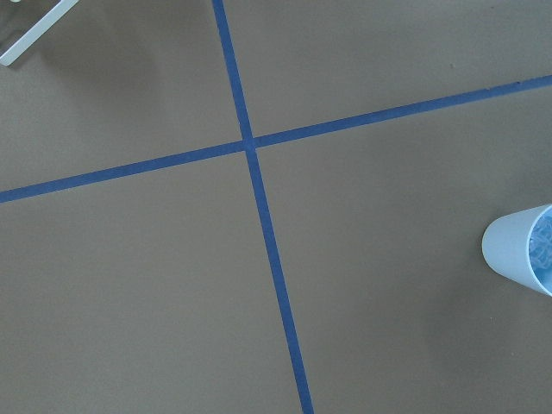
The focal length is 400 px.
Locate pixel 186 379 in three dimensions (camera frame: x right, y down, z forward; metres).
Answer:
(-0.082, 0.156, 0.365)

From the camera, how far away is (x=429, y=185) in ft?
1.24

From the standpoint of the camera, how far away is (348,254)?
373 millimetres

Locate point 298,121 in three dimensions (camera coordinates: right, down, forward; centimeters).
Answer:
(2.1, -8.3, 37.6)

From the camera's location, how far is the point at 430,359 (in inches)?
14.66

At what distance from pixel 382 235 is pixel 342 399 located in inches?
6.12

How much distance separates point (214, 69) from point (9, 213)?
23.0 centimetres

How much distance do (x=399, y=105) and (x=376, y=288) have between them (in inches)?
6.83

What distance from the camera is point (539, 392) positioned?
374 mm

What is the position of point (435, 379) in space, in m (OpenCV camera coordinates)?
(0.148, 0.158, 0.372)

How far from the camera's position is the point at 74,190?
0.37 m

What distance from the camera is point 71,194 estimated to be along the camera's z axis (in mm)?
368

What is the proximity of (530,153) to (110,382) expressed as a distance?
0.45 metres

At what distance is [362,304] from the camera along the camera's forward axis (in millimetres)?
372

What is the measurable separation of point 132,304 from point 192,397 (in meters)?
0.10

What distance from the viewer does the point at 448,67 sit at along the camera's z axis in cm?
38.2

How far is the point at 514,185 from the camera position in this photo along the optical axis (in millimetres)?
380

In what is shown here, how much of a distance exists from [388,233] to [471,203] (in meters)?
0.08
